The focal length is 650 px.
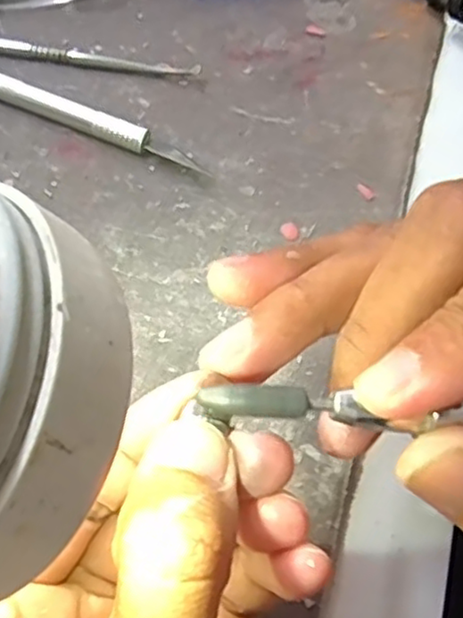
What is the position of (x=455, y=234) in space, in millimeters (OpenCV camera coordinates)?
(39, -12, 126)

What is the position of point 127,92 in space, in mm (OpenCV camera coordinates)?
(-38, -75, 243)

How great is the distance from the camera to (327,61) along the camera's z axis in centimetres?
25.7

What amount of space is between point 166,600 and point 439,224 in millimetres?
82

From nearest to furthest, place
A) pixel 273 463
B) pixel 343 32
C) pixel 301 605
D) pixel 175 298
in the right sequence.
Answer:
1. pixel 273 463
2. pixel 301 605
3. pixel 175 298
4. pixel 343 32

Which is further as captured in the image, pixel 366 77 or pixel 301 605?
pixel 366 77

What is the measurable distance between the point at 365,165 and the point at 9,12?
5.65 inches

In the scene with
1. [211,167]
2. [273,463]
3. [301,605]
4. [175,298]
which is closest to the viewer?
[273,463]

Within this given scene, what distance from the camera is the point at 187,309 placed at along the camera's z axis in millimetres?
206

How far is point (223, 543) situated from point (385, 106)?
18.9 cm

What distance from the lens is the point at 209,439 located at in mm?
120

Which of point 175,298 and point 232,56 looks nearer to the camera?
point 175,298

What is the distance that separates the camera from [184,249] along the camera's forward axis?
215 mm

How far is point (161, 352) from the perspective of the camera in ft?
0.65

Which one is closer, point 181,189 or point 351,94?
point 181,189

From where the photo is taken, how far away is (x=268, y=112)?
24.3 cm

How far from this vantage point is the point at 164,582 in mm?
96

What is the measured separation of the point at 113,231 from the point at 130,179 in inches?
0.82

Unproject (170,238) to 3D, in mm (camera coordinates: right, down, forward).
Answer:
(-20, -22, 217)

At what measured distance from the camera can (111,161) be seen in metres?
0.23

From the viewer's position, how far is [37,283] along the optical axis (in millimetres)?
78

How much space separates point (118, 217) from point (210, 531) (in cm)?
13.8

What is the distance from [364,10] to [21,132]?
0.14m
